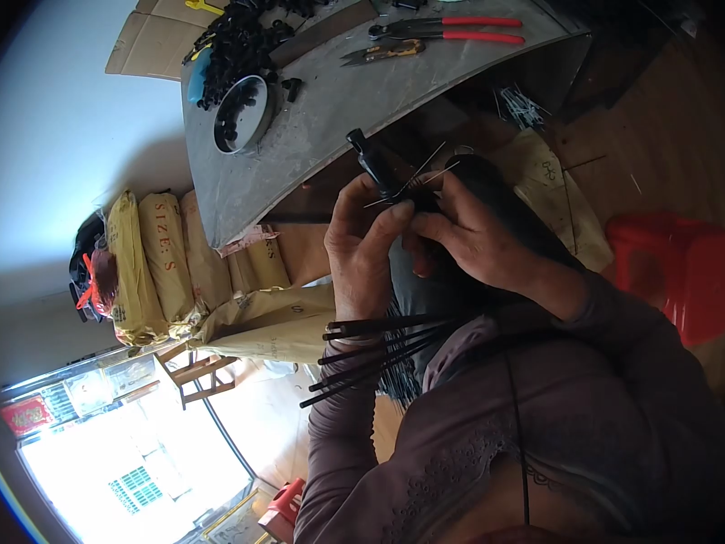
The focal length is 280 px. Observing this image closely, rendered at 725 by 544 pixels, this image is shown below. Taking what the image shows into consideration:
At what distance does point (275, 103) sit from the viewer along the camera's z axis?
14.65 inches

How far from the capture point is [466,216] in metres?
0.22

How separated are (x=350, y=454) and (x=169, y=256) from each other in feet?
3.58

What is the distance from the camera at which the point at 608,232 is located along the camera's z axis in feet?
2.41

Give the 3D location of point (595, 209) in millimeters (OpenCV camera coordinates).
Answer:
(886, -240, 771)

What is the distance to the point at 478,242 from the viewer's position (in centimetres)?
21.1

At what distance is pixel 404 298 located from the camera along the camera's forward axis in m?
0.51

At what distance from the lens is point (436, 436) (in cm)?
21.6

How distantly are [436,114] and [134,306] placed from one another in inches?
56.40

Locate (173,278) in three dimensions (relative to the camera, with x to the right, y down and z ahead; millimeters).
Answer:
(-771, 27, 947)

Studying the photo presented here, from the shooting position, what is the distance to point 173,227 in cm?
104.0

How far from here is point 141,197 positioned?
43.27 inches

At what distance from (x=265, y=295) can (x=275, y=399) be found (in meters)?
1.15

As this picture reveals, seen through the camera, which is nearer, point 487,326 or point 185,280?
point 487,326

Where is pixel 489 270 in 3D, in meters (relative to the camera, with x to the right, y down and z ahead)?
(0.104, -0.001, 0.211)

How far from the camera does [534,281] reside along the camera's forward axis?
0.20 metres

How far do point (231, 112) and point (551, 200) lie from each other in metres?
1.04

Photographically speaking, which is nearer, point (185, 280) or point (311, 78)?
point (311, 78)

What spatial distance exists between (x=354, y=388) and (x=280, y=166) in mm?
320

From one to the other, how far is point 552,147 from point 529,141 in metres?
0.10
